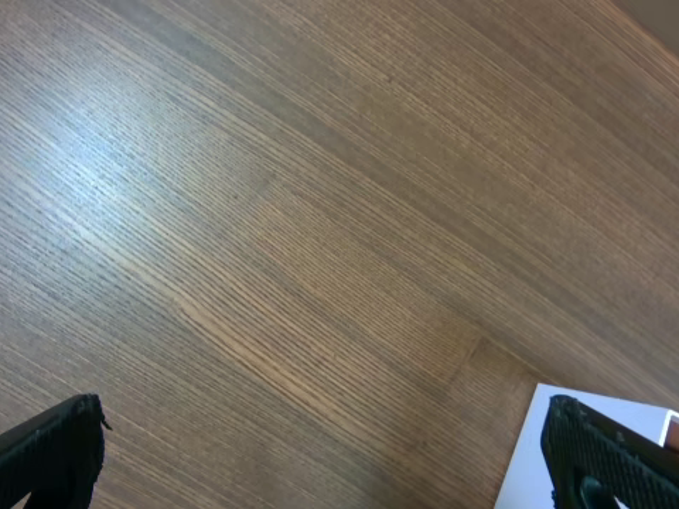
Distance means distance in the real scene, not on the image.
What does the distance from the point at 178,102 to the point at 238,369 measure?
16.1cm

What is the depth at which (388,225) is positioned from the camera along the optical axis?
29.0cm

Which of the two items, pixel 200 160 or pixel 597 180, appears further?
pixel 597 180

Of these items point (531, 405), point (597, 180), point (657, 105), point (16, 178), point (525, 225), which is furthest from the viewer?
point (657, 105)

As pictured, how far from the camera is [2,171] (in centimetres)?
24.2

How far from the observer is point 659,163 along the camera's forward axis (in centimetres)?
35.0

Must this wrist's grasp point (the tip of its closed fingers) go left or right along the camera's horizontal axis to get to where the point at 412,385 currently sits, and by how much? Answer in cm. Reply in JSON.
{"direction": "right", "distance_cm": 4.7}

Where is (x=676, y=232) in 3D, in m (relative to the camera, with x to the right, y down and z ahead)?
(0.250, -0.016, 0.344)

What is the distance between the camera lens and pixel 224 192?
0.269 metres

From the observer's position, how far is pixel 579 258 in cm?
32.0

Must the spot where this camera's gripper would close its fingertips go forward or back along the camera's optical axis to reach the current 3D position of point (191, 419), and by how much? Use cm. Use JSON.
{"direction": "forward", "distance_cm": 15.0}

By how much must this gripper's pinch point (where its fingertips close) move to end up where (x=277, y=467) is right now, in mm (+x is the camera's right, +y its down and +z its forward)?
(-30, 84, 157)

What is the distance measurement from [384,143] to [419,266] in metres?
0.083

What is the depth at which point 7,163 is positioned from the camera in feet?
0.797

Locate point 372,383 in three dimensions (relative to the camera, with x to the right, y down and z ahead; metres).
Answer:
(0.019, 0.077, 0.272)

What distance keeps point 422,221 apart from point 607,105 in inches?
7.11

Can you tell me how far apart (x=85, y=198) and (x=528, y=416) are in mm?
295

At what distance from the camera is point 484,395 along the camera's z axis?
28.8 centimetres

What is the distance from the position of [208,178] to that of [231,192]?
0.015m

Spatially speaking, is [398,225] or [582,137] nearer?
[398,225]

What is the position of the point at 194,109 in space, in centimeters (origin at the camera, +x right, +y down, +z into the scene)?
(-8.7, -8.7, 27.3)

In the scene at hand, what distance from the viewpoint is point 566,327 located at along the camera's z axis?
1.014ft

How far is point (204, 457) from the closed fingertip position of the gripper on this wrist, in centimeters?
18.1

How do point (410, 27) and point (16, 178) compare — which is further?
point (410, 27)

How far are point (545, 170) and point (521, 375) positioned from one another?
0.467 feet

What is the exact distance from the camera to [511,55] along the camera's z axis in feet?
1.094

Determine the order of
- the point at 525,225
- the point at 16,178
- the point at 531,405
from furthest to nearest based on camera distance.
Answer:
the point at 525,225
the point at 531,405
the point at 16,178
